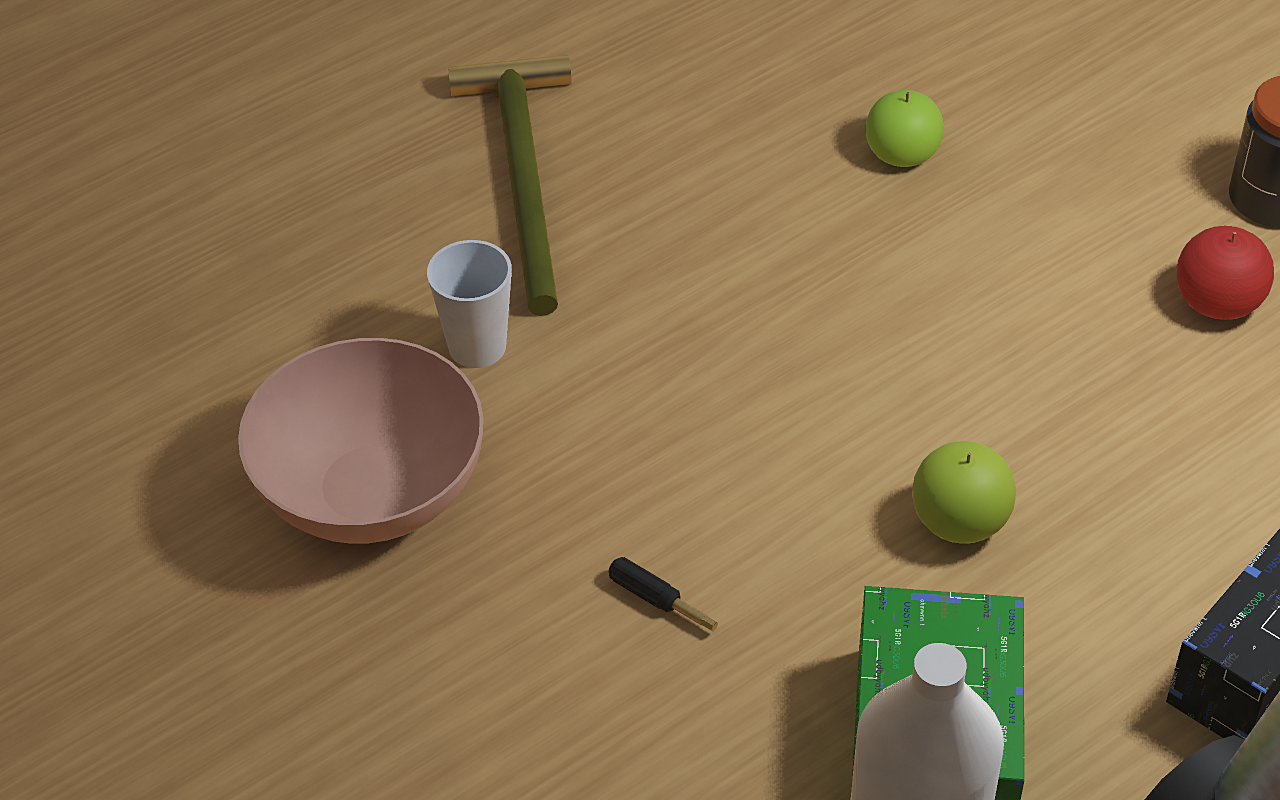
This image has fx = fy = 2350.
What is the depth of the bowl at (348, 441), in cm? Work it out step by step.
True span ≈ 18.6 cm
Edges: (238, 441), (481, 441)
Apparent span = 481 − 238 = 243 px
Depth = focal length × true span / apparent span = 2350 × 18.6 / 243 = 179.9 cm
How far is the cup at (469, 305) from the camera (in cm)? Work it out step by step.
True span ≈ 10.4 cm
Edges: (469, 240), (469, 367)
Apparent span = 367 − 240 = 127 px
Depth = focal length × true span / apparent span = 2350 × 10.4 / 127 = 192.4 cm
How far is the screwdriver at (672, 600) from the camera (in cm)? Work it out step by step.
True span ≈ 9.4 cm
Edges: (611, 564), (716, 627)
Apparent span = √((716 − 611)² + (627 − 564)²) = 122 px
Depth = focal length × true span / apparent span = 2350 × 9.4 / 122 = 181.1 cm
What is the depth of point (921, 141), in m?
2.029
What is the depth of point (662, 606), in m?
1.752
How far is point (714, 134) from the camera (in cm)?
210.3
